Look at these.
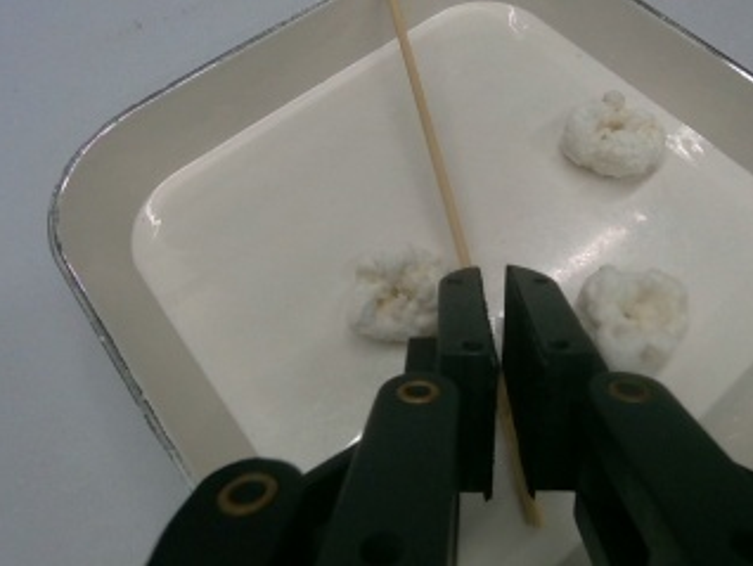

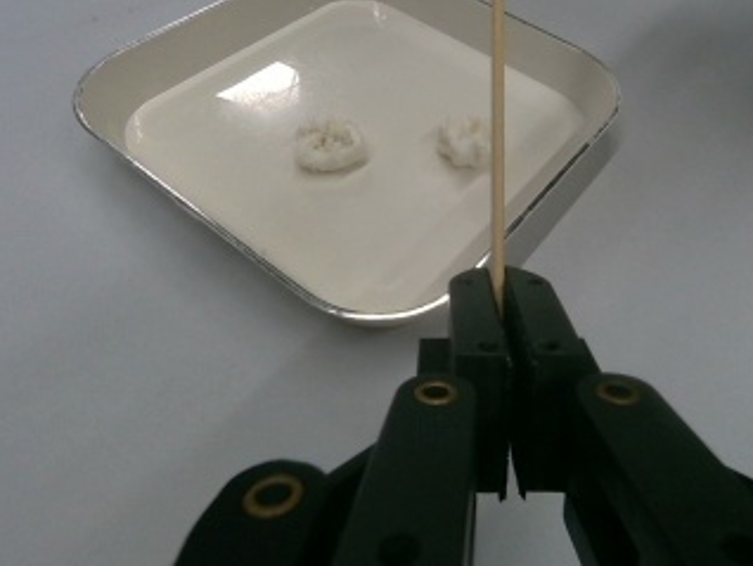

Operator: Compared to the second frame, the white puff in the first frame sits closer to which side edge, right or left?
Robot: right
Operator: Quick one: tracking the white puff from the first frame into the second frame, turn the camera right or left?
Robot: left
